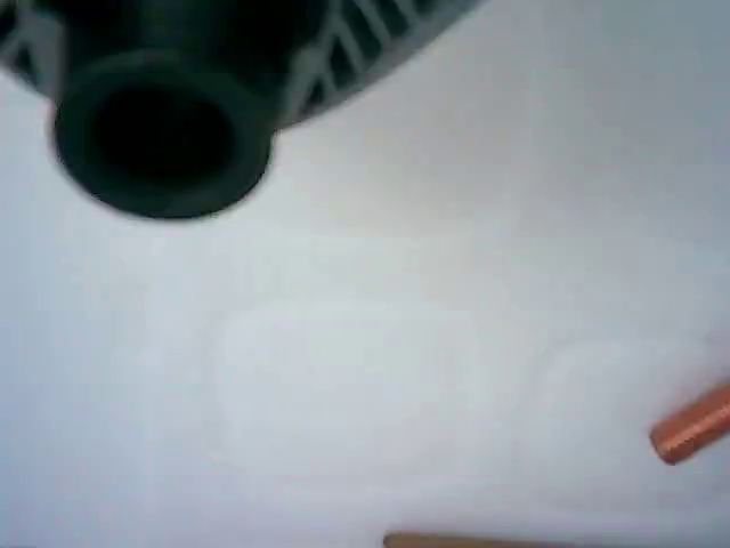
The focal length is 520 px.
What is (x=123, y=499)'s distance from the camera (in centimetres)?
17.2

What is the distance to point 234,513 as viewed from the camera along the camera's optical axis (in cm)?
17.2

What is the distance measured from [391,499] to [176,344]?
8.9 centimetres

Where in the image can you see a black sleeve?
[160, 138]

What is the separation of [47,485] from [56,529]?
14mm

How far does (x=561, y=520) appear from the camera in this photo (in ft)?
0.559

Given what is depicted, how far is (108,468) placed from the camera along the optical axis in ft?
0.569

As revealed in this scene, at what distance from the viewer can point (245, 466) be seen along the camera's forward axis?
6.85 inches

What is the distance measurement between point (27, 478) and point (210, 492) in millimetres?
59

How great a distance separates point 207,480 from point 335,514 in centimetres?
4.4

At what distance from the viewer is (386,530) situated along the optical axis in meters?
0.172

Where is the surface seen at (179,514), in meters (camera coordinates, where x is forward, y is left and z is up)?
(0.171, 0.059, -0.082)

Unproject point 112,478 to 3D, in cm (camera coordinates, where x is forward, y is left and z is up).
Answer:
(17.3, 8.2, -7.1)

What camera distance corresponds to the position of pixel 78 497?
6.69 inches

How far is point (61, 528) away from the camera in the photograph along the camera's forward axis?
0.167 metres
